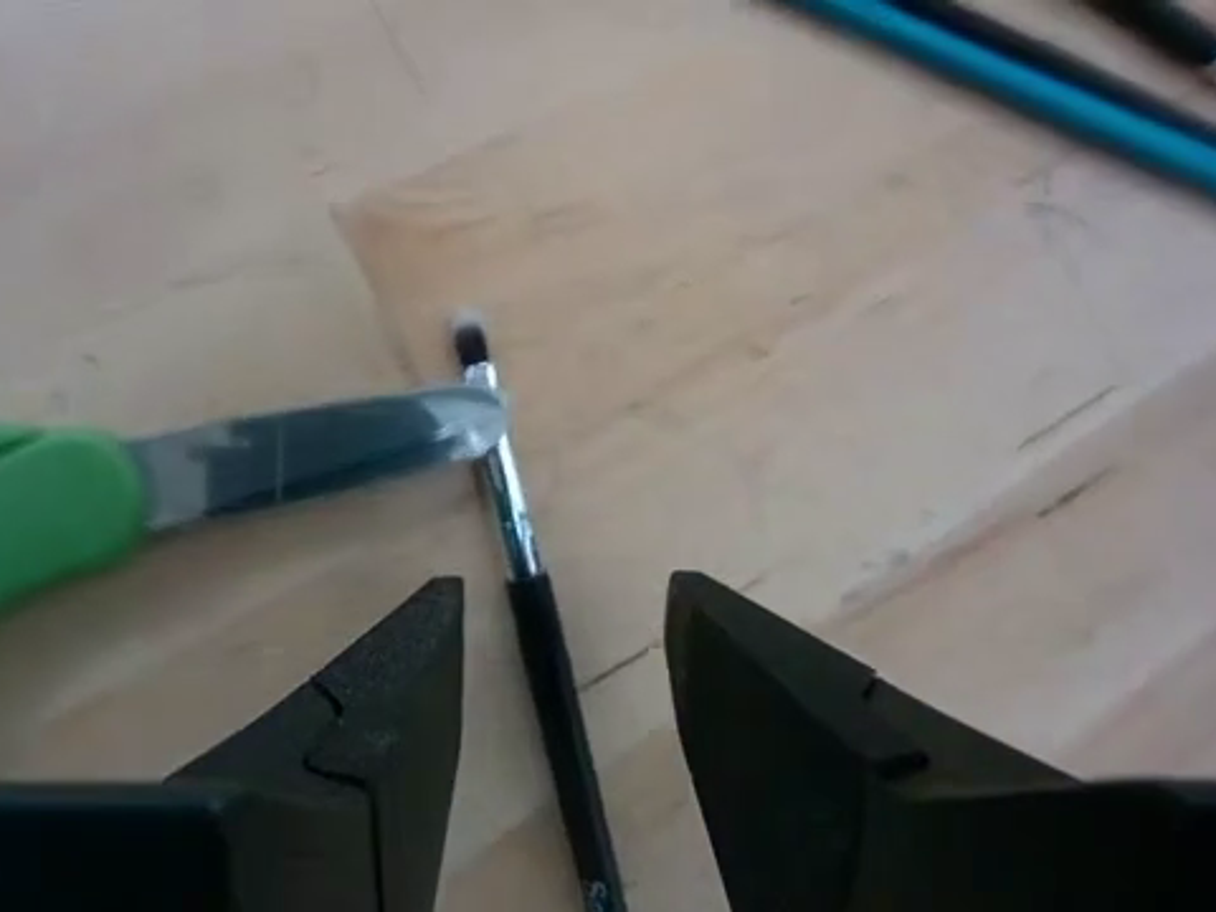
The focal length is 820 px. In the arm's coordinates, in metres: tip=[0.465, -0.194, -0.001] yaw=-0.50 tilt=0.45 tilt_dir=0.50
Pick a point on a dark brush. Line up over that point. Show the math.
Dark brush: pixel (525, 571)
Going straight down, the gripper lands at: (550, 598)
Offset right in the image ≈ -0.005 m
Offset up in the image ≈ 0.004 m
Image right, in the arm's axes = (cos(yaw), sin(yaw)) = (cos(-0.50), sin(-0.50)) = (0.878, -0.479)
Image up, in the arm's axes = (-sin(yaw), cos(yaw)) = (0.479, 0.878)
Move = offset right × image right + offset up × image up = -0.005 × (0.878, -0.479) + 0.004 × (0.479, 0.878) = (-0.002, 0.006) m
Target = tip + move = (0.465, -0.194) + (-0.002, 0.006) = (0.463, -0.188) m
Distance to move = √((-0.002)² + 0.006²) = 0.006 m
Already lined up (within 0.02 m)? 0.006 < 0.02, so yes
